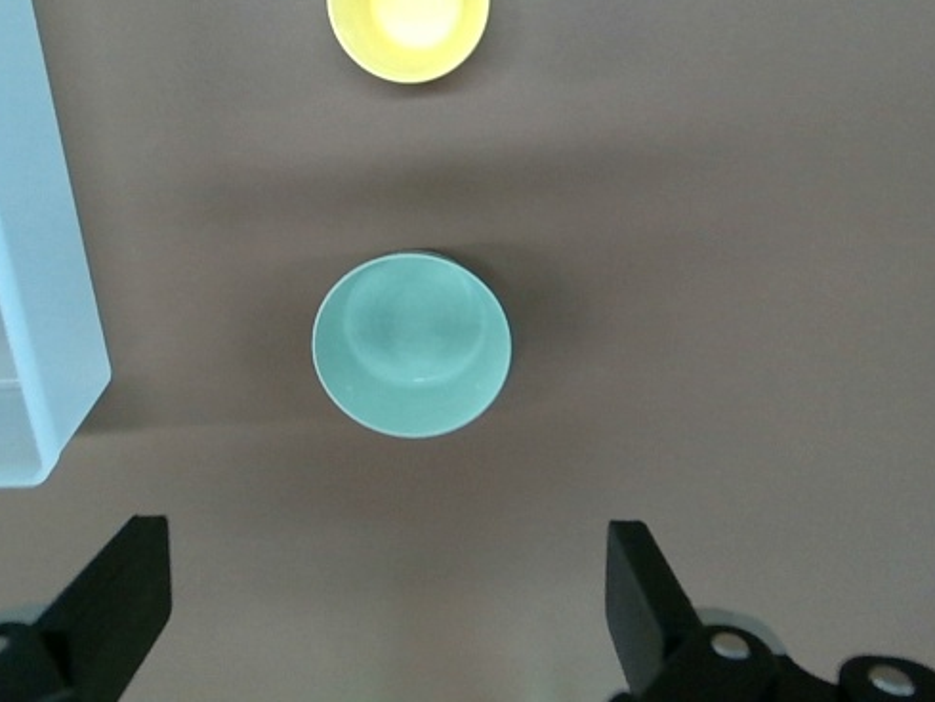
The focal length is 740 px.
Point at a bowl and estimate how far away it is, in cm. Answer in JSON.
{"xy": [409, 348], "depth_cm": 49.2}
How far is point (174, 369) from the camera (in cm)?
49.9
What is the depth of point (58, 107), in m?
0.447
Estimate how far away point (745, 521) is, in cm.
53.1
